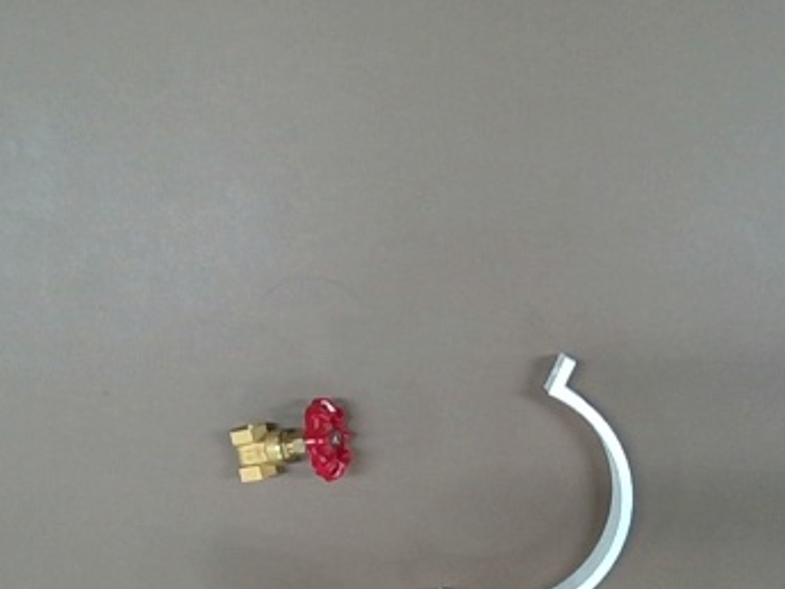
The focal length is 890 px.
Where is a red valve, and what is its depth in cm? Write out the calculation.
Location: (324, 430)
Edge pixels: (326, 399), (326, 478)
Span in the image = 478 − 399 = 79 px
Physical span ≈ 4.9 cm
Depth = focal length × physical span ÷ span in the image = 890 × 4.9 ÷ 79 = 55.2 cm
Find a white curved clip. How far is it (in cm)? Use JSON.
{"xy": [581, 583], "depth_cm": 57.2}
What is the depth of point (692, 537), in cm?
59.4
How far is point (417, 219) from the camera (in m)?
0.561
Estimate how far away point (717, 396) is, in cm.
58.0
